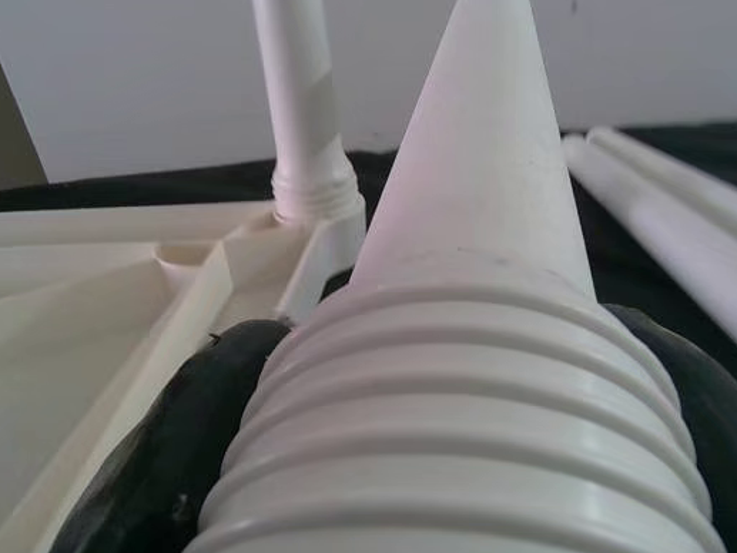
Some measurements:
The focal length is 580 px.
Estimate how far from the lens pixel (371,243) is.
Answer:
0.082m
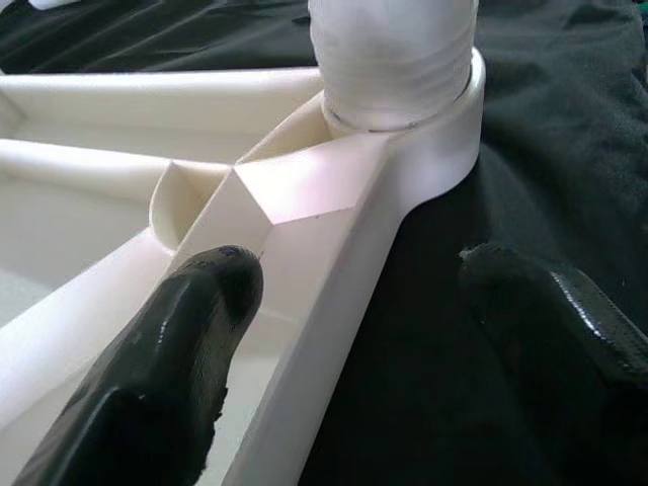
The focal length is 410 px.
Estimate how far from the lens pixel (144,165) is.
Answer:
0.170m
